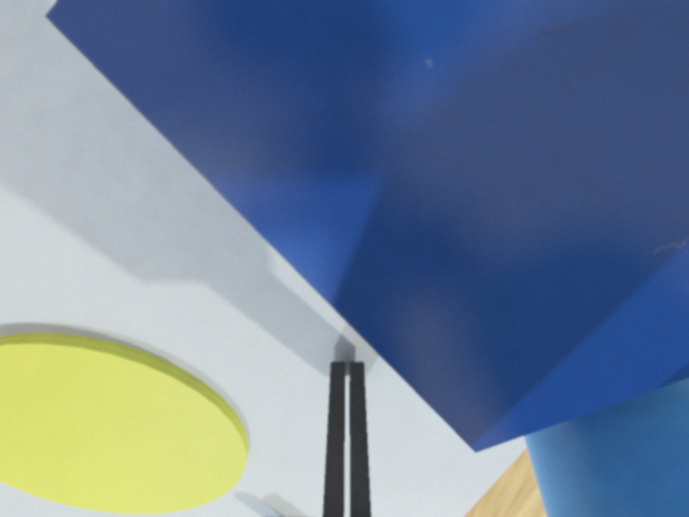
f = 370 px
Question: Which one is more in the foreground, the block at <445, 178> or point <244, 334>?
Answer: The block at <445, 178>.

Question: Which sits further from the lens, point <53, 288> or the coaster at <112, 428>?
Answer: The coaster at <112, 428>.

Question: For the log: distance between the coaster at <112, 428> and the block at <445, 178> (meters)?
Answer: About 0.128m.

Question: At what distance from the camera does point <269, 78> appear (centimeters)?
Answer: About 3.7cm.

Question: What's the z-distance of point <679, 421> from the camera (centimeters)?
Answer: About 6.6cm.

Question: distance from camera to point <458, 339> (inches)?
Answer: About 2.3in.

